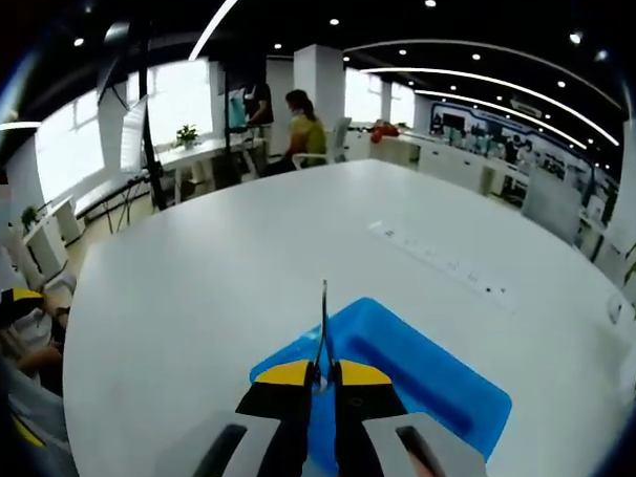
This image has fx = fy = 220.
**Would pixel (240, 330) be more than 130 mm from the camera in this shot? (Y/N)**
Y.

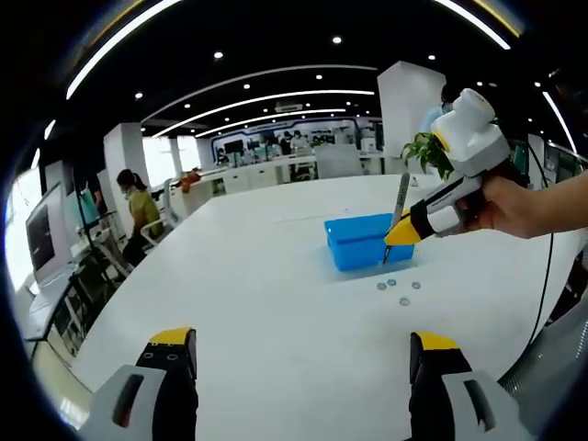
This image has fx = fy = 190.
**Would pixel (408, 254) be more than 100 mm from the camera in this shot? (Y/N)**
Y.

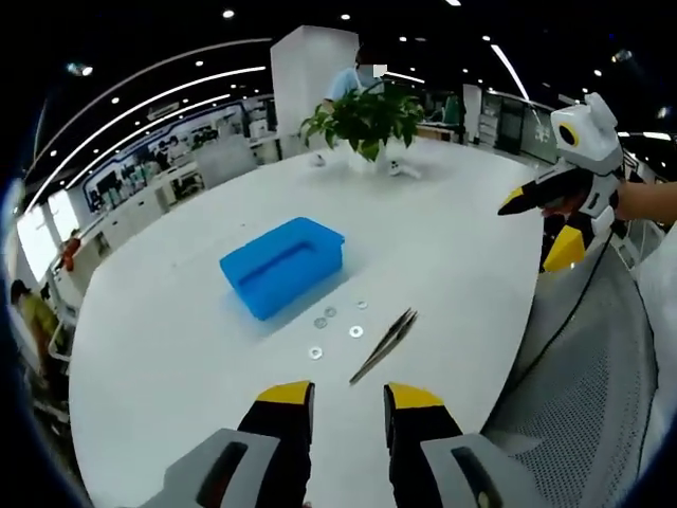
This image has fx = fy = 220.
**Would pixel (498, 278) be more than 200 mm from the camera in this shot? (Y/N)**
Y.

